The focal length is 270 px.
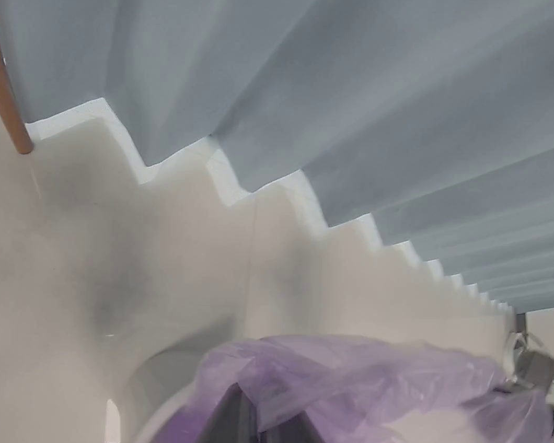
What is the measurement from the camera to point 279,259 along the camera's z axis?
519 millimetres

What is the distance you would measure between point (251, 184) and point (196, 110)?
164 millimetres

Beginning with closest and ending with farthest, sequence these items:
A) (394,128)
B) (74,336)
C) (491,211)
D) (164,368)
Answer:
(74,336) < (164,368) < (394,128) < (491,211)

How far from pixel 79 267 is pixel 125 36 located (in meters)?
0.309

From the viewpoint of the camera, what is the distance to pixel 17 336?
0.788 ft

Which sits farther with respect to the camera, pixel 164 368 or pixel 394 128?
pixel 394 128

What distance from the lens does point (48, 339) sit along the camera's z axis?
0.265 metres

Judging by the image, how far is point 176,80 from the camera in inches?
9.50

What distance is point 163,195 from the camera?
0.422 metres

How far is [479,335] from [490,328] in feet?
0.782

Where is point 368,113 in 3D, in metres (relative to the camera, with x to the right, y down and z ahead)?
(0.099, -0.117, 0.279)

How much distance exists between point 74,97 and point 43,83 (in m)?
0.070

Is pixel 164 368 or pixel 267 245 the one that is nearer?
pixel 164 368

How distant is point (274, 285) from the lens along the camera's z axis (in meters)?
0.496

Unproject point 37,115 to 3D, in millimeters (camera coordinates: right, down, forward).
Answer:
(-339, -162, 290)

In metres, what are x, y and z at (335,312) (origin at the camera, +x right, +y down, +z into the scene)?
(0.130, 0.196, 0.566)

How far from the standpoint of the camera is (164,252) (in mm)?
397

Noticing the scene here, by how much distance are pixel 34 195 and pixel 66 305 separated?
16.8 centimetres

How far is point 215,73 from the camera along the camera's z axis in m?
0.272

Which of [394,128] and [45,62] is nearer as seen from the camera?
[45,62]

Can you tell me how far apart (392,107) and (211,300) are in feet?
1.370

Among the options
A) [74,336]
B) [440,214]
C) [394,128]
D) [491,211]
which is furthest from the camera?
[440,214]

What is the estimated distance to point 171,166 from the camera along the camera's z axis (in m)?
0.444
